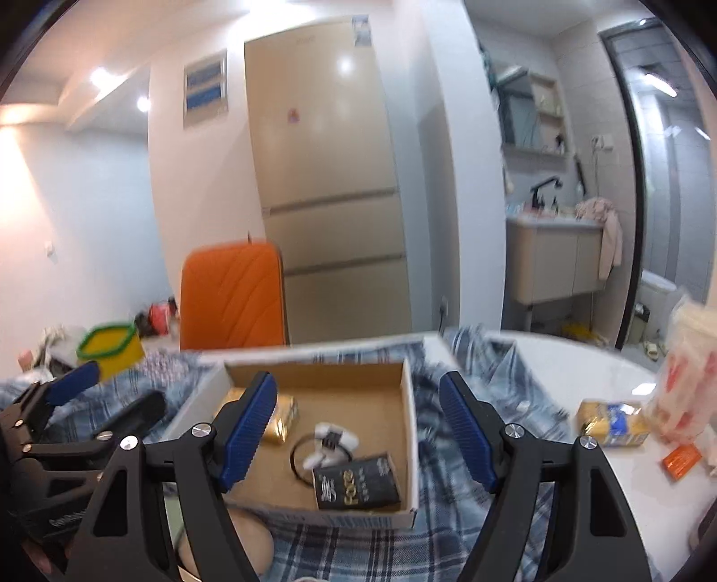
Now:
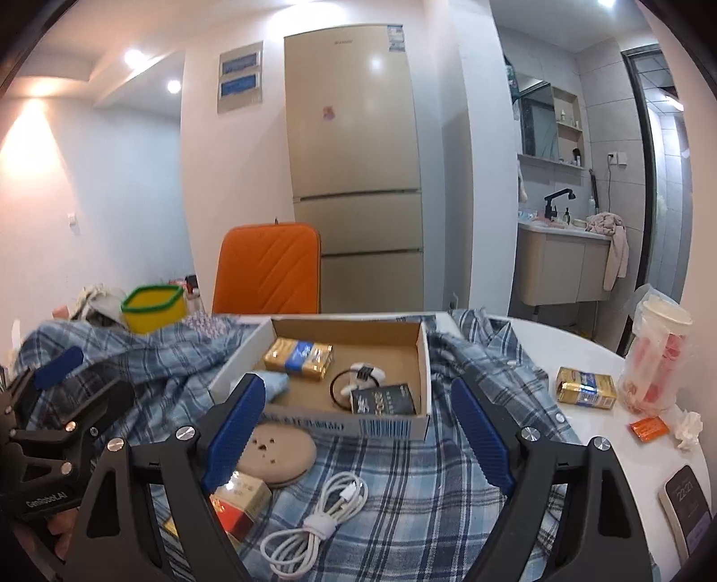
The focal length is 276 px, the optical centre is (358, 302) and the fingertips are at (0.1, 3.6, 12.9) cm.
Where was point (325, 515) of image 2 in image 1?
out of view
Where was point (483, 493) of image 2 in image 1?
out of view
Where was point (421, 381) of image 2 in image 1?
[406, 448]
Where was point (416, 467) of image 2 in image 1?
[402, 565]
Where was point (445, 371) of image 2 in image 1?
[438, 424]
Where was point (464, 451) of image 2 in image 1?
[464, 541]
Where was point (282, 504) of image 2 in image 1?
out of view
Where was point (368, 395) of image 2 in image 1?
[335, 475]
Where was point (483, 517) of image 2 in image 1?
out of view
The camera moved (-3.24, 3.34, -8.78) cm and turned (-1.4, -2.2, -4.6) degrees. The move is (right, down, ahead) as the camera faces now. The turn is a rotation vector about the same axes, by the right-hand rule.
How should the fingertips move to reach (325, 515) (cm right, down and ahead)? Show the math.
In image 1: out of view, so can't triangulate
Depth by eye ≈ 15.8 cm
Right of the camera ≈ -2.4 cm
Down from the camera ≈ 15.9 cm
Offset = (right, down, depth) - fingertips = (-2.4, 15.9, 15.8) - (0.1, 3.6, 12.9) = (-2.5, 12.3, 2.9) cm
Would closing now pinch that exact spot? no
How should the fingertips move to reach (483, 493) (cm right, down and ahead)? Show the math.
In image 1: out of view, so can't triangulate
Depth by eye ≈ 17.1 cm
Right of the camera ≈ 10.5 cm
Down from the camera ≈ 16.0 cm
Offset = (right, down, depth) - fingertips = (10.5, 16.0, 17.1) - (0.1, 3.6, 12.9) = (10.4, 12.4, 4.2) cm
Would closing now pinch that exact spot? no
